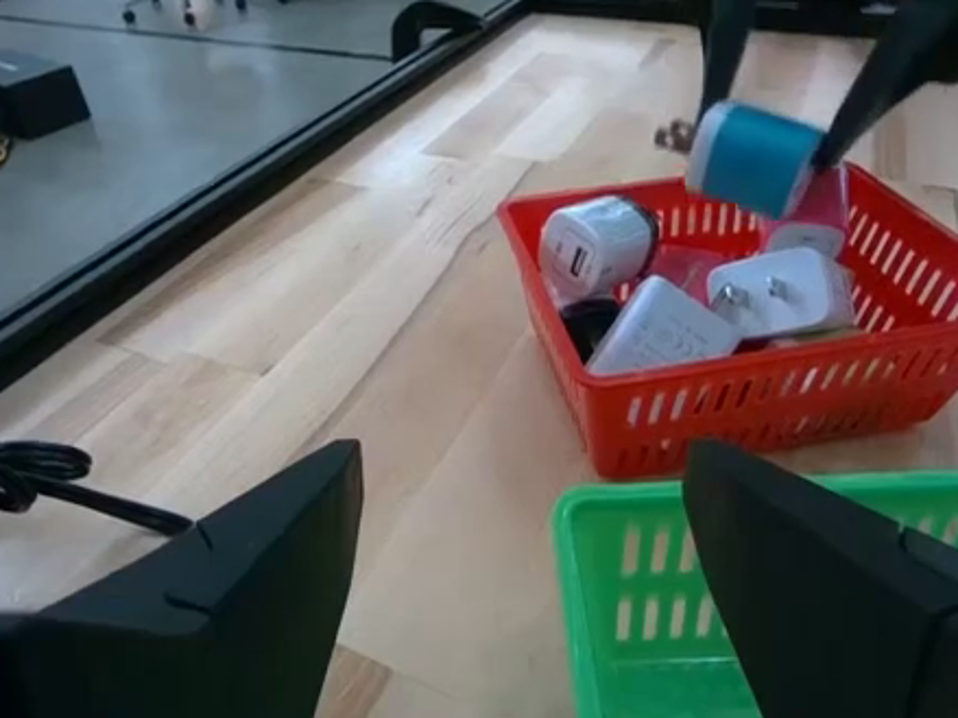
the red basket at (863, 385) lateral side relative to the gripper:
Right.
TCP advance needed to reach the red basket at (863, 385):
0.11 meters.
